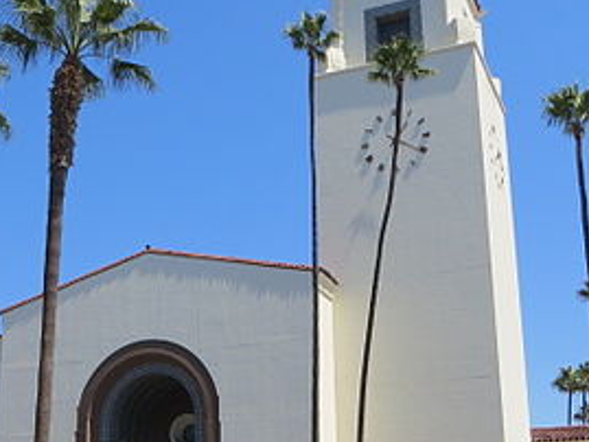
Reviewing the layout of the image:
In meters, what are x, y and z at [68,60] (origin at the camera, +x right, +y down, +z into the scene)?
(-5.37, -3.83, 23.73)

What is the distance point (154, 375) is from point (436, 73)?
55.6 ft

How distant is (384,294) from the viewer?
4069cm

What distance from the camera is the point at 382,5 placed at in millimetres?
45662

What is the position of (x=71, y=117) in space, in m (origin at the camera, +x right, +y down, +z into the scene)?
(-5.26, -2.46, 23.39)

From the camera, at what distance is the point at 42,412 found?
845 inches

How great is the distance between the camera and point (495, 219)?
41678mm

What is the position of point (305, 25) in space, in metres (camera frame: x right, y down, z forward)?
(0.32, -7.52, 40.01)

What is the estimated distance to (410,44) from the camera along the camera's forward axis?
1526 inches

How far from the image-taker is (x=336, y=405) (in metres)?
39.2

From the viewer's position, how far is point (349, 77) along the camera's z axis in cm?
4418

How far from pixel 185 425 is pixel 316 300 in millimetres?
8514

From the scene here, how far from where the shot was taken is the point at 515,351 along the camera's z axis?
4198 centimetres

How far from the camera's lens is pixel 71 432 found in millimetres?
38884

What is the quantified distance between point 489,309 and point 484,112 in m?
8.78

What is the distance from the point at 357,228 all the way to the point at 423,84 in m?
6.64
